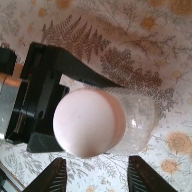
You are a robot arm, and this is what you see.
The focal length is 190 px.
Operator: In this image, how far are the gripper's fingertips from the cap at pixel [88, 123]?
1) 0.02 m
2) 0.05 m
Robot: 1
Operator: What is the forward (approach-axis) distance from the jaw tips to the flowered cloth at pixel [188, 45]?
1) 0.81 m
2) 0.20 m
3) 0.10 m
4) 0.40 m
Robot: 2
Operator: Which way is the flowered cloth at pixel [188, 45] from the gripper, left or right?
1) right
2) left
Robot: 1
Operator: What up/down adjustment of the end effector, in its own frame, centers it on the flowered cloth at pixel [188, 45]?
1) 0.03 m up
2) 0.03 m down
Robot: 1
